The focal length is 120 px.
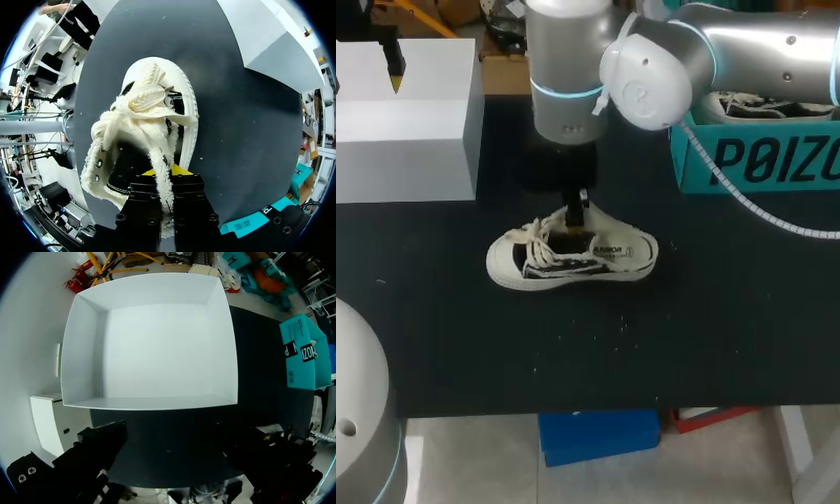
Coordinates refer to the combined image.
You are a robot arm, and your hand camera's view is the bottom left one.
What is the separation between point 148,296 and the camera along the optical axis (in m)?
0.295

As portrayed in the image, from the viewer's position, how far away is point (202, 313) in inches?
13.45

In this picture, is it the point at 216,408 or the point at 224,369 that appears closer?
the point at 224,369

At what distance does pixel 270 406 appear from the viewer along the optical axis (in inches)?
13.47

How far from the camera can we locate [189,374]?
1.128 ft

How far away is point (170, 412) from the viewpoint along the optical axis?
343 millimetres

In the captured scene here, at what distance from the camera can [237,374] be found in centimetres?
20.2

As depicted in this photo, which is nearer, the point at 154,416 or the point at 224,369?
the point at 224,369

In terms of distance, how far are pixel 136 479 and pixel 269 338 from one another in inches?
29.70

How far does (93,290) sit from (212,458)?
0.636 meters

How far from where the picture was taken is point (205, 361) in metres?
0.344

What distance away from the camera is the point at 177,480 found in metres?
0.343

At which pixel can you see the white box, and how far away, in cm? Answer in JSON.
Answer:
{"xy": [86, 353], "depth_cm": 30.6}

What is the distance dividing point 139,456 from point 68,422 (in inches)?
24.40

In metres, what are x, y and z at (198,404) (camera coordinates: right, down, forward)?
(0.061, 0.053, 0.240)

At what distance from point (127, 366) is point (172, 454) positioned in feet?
1.007

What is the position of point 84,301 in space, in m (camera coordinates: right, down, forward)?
(-0.248, -0.229, 0.251)

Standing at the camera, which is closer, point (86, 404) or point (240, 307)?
point (86, 404)
